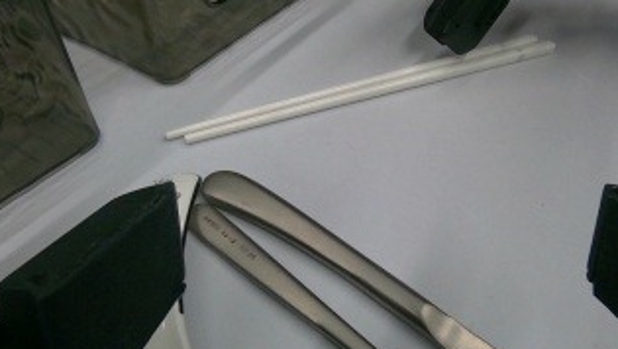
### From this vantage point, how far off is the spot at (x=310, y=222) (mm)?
182mm

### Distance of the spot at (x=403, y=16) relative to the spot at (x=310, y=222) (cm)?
19.2cm

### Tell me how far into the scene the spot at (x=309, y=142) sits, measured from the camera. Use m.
0.217m

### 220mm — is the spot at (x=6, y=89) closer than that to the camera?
Yes

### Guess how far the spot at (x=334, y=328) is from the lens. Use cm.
15.2cm

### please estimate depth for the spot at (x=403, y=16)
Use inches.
11.9in

